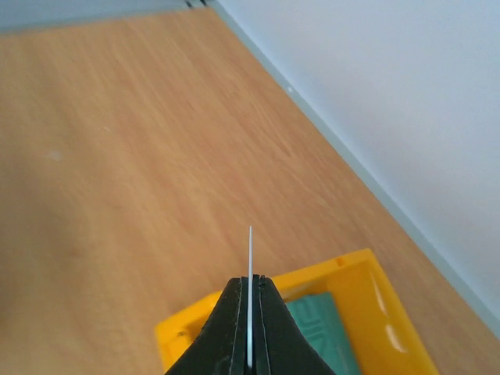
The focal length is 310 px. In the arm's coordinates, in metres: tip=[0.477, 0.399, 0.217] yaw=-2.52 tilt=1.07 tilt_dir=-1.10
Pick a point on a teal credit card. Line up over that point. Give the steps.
Teal credit card: pixel (315, 312)
Where the gripper would land: (249, 294)
Gap right in the picture ≈ 0.107 m
Gap up in the picture ≈ 0.034 m (measured parallel to the ground, though from here the point appears below the landing spot)
Picture right, in the arm's axes = (cos(yaw), sin(yaw)) = (cos(-2.52), sin(-2.52)) = (-0.813, -0.582)
Picture up, in the arm's axes = (-sin(yaw), cos(yaw)) = (0.582, -0.813)
Move = gap right × picture right + gap up × picture up = 0.107 × (-0.813, -0.582) + 0.034 × (0.582, -0.813) = (-0.067, -0.090) m
New position = tip + move = (0.477, 0.399) + (-0.067, -0.090) = (0.410, 0.309) m
Distance to move = √((-0.067)² + (-0.090)²) = 0.112 m
Lined up to begin with (within 0.02 m)? 0.112 ≥ 0.02, so no
